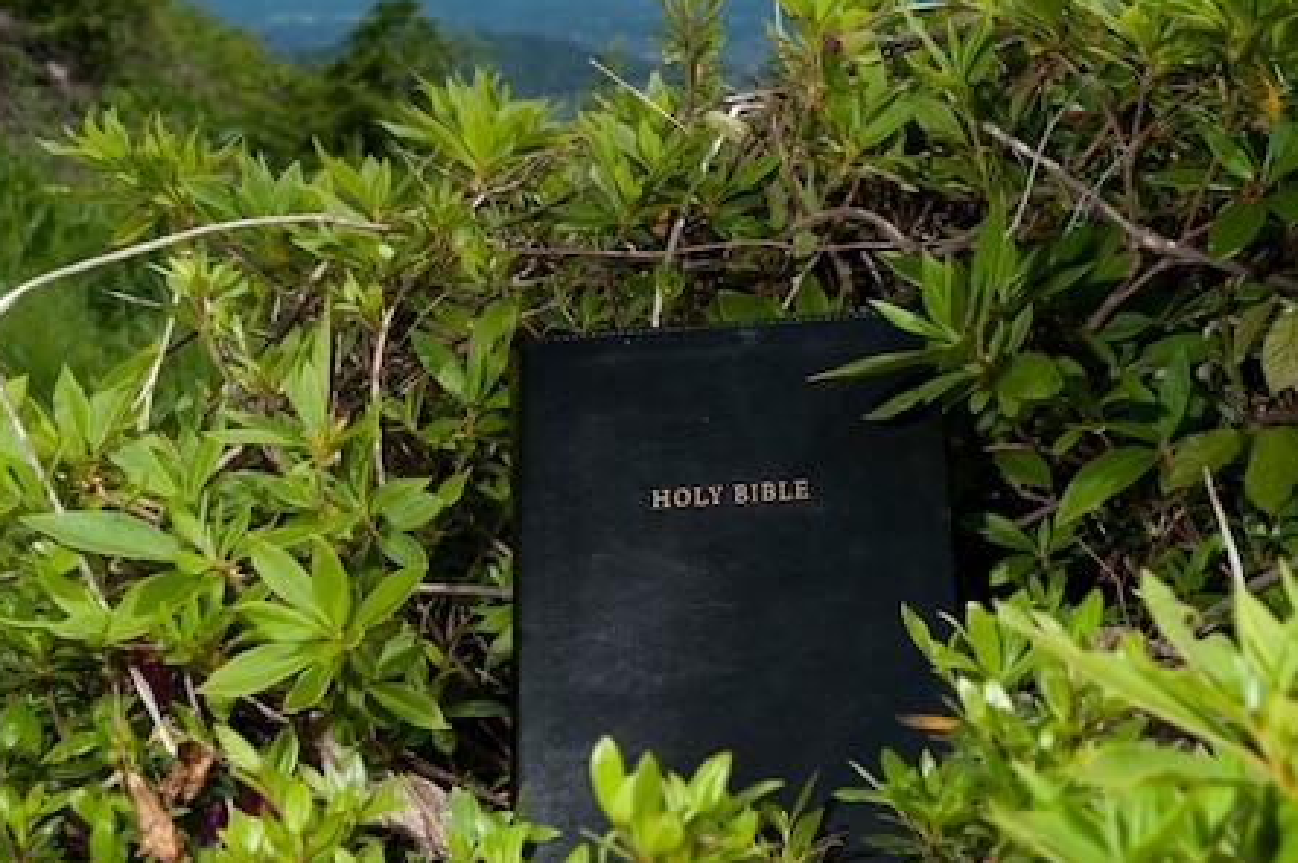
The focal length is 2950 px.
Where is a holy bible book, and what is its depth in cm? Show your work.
Pixel: (721, 567)
Edges: (692, 771), (733, 327)
Span in pixels = sqrt((733 - 692)**2 + (771 - 327)**2) = 446 px
Physical span ~ 17.5 cm
Distance = focal length * physical span / span in pixels = 2950 * 17.5 / 446 = 115.8 cm
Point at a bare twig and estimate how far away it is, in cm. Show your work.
Pixel: (16, 418)
Edges: (144, 243), (156, 733)
Span in pixels = sqrt((156 - 144)**2 + (733 - 243)**2) = 490 px
Physical span ~ 19.6 cm
Distance = focal length * physical span / span in pixels = 2950 * 19.6 / 490 = 118.0 cm
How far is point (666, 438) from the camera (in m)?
1.172
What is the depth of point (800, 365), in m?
1.173
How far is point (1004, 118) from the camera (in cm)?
124.2
